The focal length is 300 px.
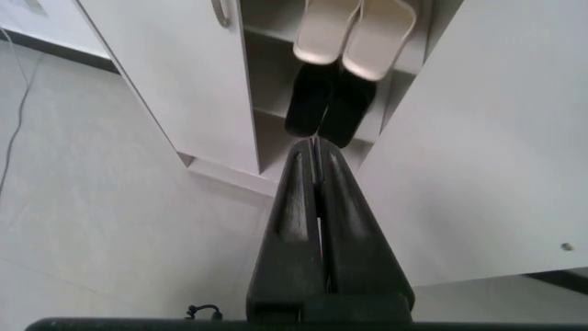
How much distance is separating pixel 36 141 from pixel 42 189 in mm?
202

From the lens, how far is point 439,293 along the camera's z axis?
0.87 metres

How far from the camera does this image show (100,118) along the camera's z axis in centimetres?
107.4

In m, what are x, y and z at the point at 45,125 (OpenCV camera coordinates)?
(-0.890, -0.138, 1.073)

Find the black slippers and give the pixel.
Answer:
(329, 101)

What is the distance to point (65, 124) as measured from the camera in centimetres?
107.1

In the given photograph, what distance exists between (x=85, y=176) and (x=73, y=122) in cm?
23.0

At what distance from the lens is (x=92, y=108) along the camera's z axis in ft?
3.55

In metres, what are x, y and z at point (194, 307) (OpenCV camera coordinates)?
(-0.283, 0.418, 0.864)

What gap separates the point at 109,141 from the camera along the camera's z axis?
1038 millimetres

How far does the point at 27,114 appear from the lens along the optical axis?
3.577 feet

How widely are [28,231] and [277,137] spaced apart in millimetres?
863

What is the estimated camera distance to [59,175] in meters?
0.99

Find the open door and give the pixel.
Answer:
[478,156]

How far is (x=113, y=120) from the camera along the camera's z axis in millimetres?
1067

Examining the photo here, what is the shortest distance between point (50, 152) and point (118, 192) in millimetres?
317
